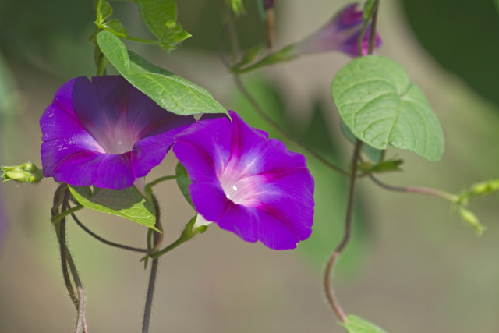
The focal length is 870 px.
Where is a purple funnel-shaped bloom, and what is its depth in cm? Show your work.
Location: (105, 133)
Opposite edges: (43, 138), (194, 121)
Size in the image = sqrt((194 - 43)^2 + (138 - 121)^2) = 152 px
True size ≈ 5.1 cm
Distance = focal length * true size / size in the image = 870 * 5.1 / 152 = 29.2 cm
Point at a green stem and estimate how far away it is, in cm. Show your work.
Location: (417, 190)
Opposite edges: (369, 177), (458, 198)
Size in the image = sqrt((458 - 369)^2 + (198 - 177)^2) = 91 px
True size ≈ 4.2 cm
Distance = focal length * true size / size in the image = 870 * 4.2 / 91 = 40.2 cm
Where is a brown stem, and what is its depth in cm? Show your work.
Location: (345, 238)
Opposite edges: (340, 319), (359, 139)
Size in the image = sqrt((359 - 340)^2 + (319 - 139)^2) = 181 px
True size ≈ 7.6 cm
Distance = focal length * true size / size in the image = 870 * 7.6 / 181 = 36.5 cm
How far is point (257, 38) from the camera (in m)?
0.574
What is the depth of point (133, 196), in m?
0.293
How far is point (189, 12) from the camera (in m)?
0.575
